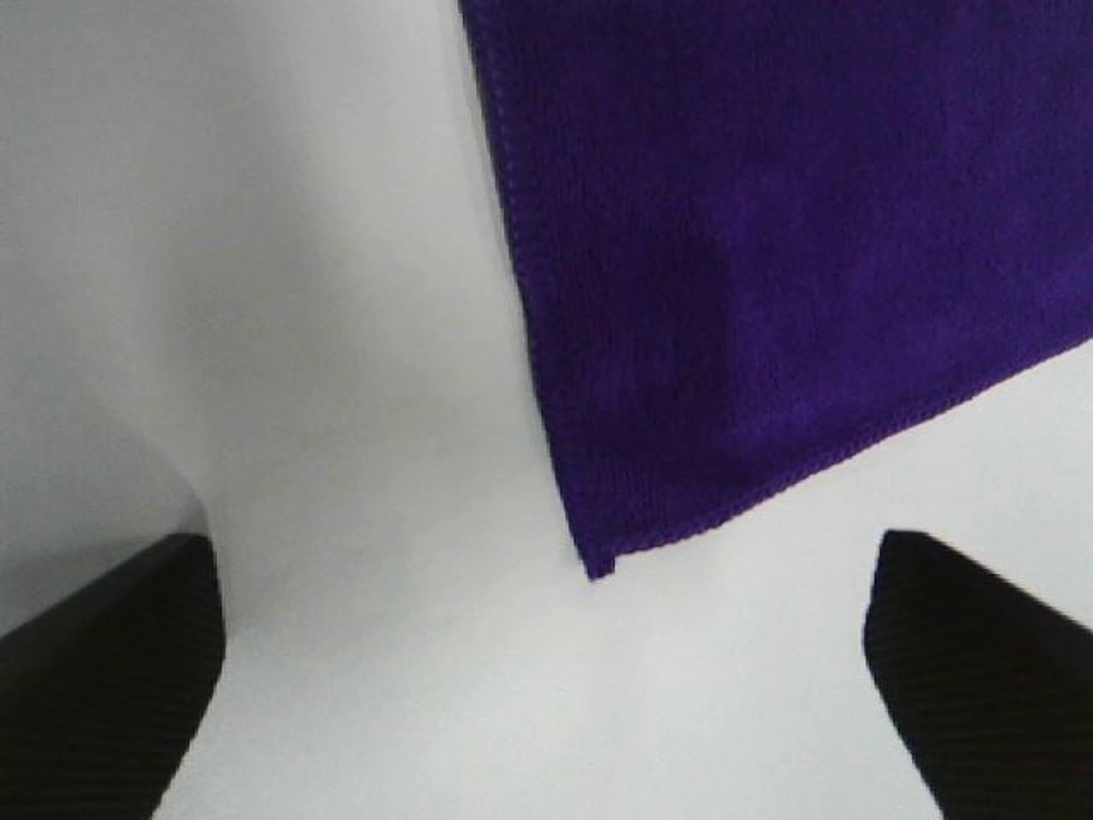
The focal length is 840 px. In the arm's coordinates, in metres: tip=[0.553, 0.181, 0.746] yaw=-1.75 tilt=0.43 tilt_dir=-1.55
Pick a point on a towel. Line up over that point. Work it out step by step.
Towel: pixel (798, 221)
Where the gripper would land: (489, 533)
Error right in the image: about 0.059 m
Error up in the image: about 0.049 m
Image right, in the arm's axes = (cos(yaw), sin(yaw)) = (cos(-1.75), sin(-1.75)) = (-0.178, -0.984)
Image up, in the arm's axes = (-sin(yaw), cos(yaw)) = (0.984, -0.178)
Move = error right * image right + error up * image up = 0.059 * (-0.178, -0.984) + 0.049 * (0.984, -0.178) = (0.038, -0.067) m
Target = tip + move = (0.553, 0.181) + (0.038, -0.067) = (0.591, 0.114) m
Length of the move = sqrt(0.038^2 + (-0.067)^2) = 0.077 m
Already lined up (within 0.02 m)? 0.077 >= 0.02, so no
